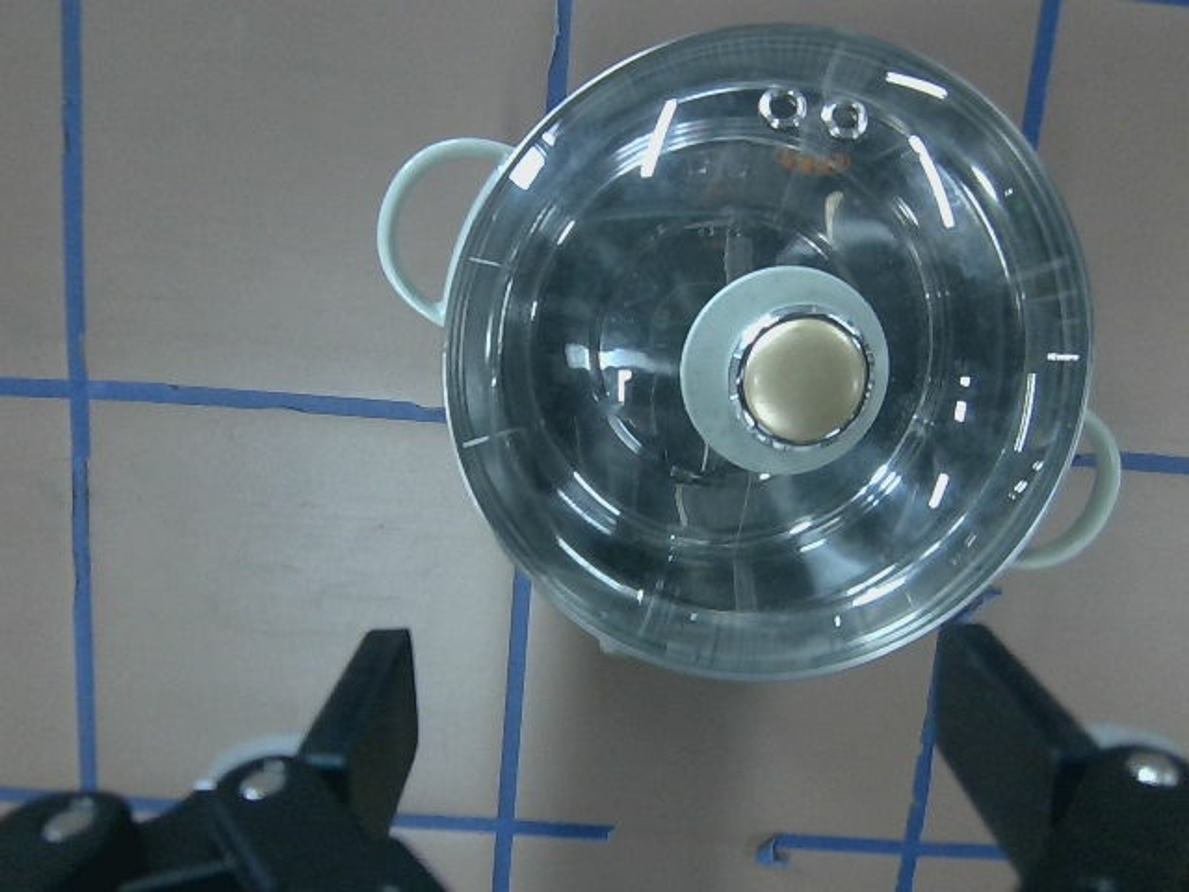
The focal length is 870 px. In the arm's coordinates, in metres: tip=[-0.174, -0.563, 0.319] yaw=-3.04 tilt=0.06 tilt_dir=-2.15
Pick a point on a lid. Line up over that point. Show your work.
Lid: pixel (770, 320)
Spot straight below the gripper: (621, 426)
Error right in the image ≈ 0.040 m
Error up in the image ≈ 0.058 m
Image right, in the arm's axes = (cos(yaw), sin(yaw)) = (cos(-3.04), sin(-3.04)) = (-0.995, -0.101)
Image up, in the arm's axes = (-sin(yaw), cos(yaw)) = (0.101, -0.995)
Move = error right × image right + error up × image up = 0.040 × (-0.995, -0.101) + 0.058 × (0.101, -0.995) = (-0.034, -0.062) m
Goal = tip + move = (-0.174, -0.563) + (-0.034, -0.062) = (-0.208, -0.625) m
Distance to move = √((-0.034)² + (-0.062)²) = 0.071 m
Lined up to begin with (within 0.02 m)? 0.071 ≥ 0.02, so no
